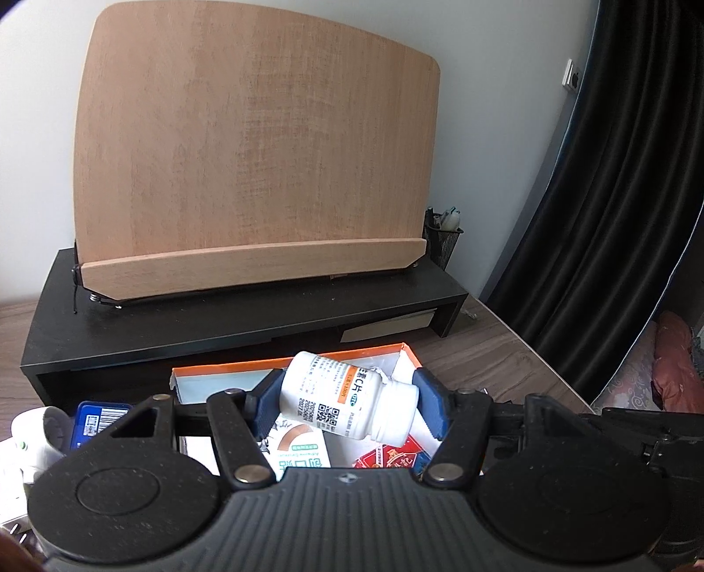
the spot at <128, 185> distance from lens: 8.7 inches
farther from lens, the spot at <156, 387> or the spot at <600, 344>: the spot at <600, 344>
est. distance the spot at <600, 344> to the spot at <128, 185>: 36.5 inches
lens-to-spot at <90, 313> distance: 9.0 inches
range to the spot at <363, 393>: 5.0 inches
